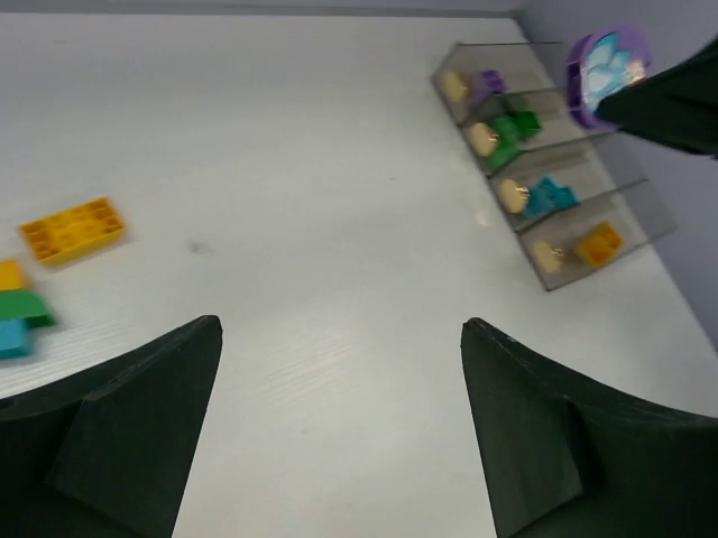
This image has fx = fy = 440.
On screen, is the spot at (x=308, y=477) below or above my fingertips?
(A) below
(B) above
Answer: A
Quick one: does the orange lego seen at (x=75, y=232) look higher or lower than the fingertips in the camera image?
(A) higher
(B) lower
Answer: A
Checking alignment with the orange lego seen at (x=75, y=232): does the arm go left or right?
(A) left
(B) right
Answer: A
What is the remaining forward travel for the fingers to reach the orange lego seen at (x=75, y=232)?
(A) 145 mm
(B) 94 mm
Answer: A
